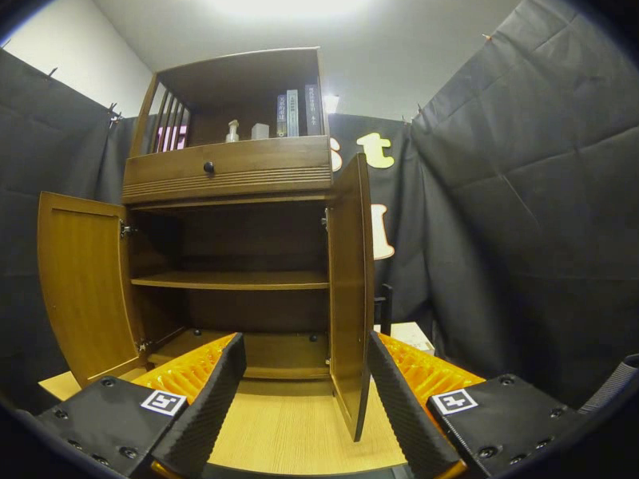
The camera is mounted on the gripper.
The camera depth at the dark round knob located at (209, 167) is 21.2 inches.
The distance between the lens and the small pump bottle located at (232, 133) is 30.7 inches.
In this image, the depth of point (218, 176) is roughly 21.8 inches.
How much farther point (200, 120) is than point (191, 72) from the camera: 8.5 inches.
